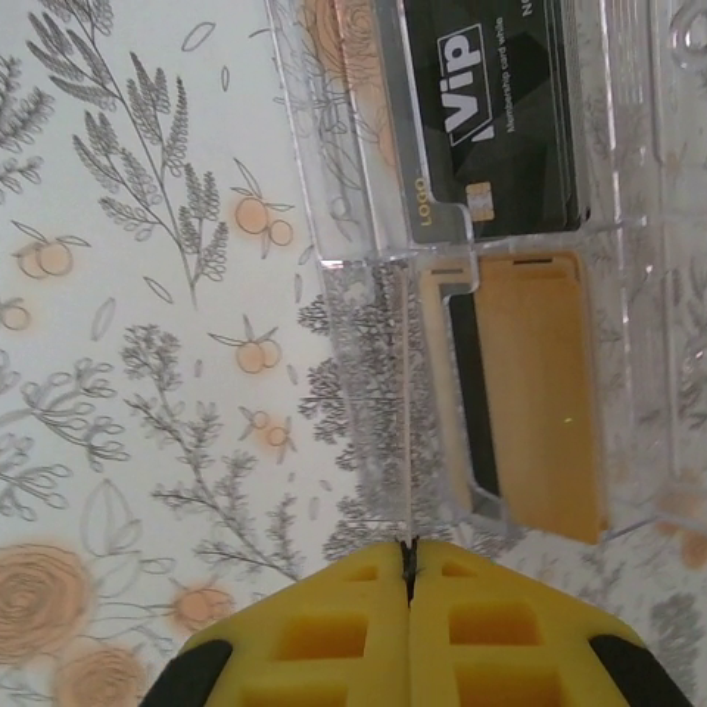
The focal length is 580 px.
Lining the jaws up with the black VIP credit card at pixel (495, 65) requires a translation of 2.6cm to the right and 7.7cm up.
Counting only the direction the gripper points, the black VIP credit card at pixel (495, 65) is ahead of the jaw tips by 10.5cm.
